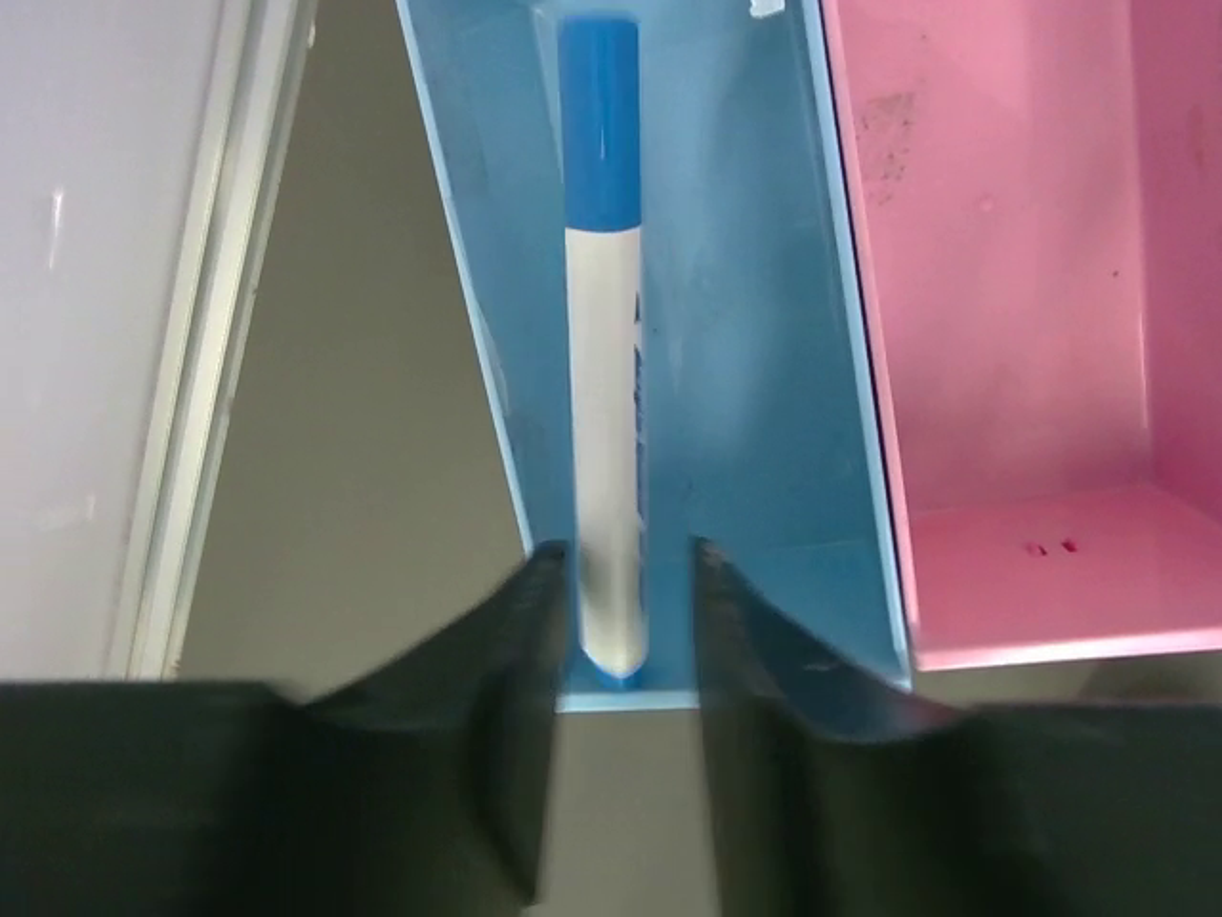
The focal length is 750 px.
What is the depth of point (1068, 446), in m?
0.20
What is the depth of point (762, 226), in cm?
19.5
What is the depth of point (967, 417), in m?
0.20
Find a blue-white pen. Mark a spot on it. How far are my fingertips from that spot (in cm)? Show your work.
Where the fingertips would meet: pixel (625, 556), depth ~ 14.9 cm
Blue-white pen: pixel (600, 46), depth ~ 10.3 cm
Ahead = object depth - fingertip depth = 10.3 - 14.9 = -4.6 cm
Right of the fingertips ~ -0.4 cm
Down from the fingertips ~ -7.6 cm
Distance = sqrt(ahead**2 + right**2 + down**2) = sqrt((-4.6)**2 + (-0.4)**2 + (-7.6)**2) = 8.9 cm
